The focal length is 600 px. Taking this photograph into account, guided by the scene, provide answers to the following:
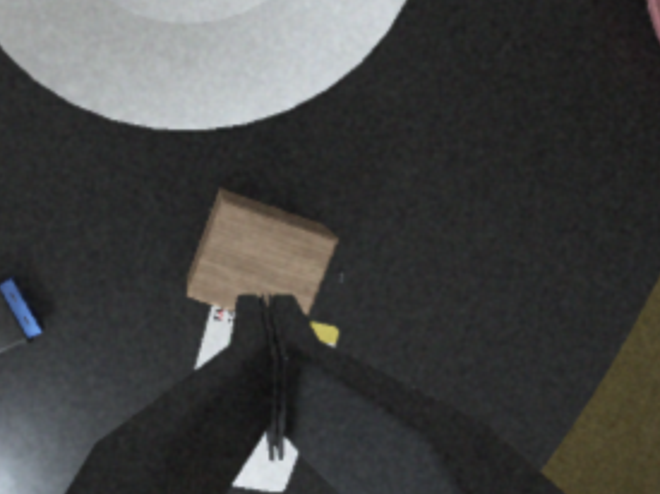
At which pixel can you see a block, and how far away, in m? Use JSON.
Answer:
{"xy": [258, 252], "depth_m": 0.206}

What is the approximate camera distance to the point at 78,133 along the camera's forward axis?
0.211 m

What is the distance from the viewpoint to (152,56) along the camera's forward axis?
0.662ft

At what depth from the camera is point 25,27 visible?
186 mm

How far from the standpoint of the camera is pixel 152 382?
0.787ft

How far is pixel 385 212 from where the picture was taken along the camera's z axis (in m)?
0.244

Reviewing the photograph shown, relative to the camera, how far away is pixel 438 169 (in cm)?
24.5
